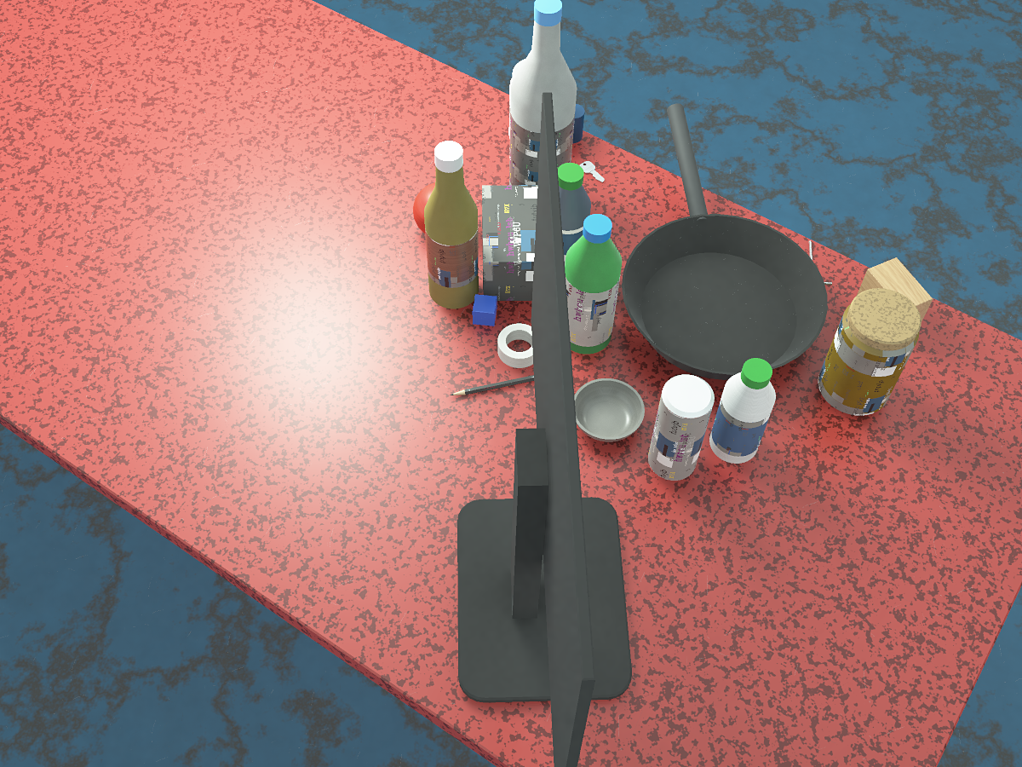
How far is the block at pixel (485, 310) from me, looking through this camera? [m] -> The block at pixel (485, 310) sits about 1.39 metres away.
Need depth of the bottle at pixel (451, 232) from the camera. [m] -> 1.31 metres.
What's the distance between the can at pixel (680, 426) and the spot at (511, 193)? [m] -> I'd say 0.39 metres.
Report the depth value at the pencil at pixel (495, 385). [m] -> Maybe 1.35 metres.
Depth reading at the can at pixel (680, 426)? [m] -> About 1.20 metres from the camera.
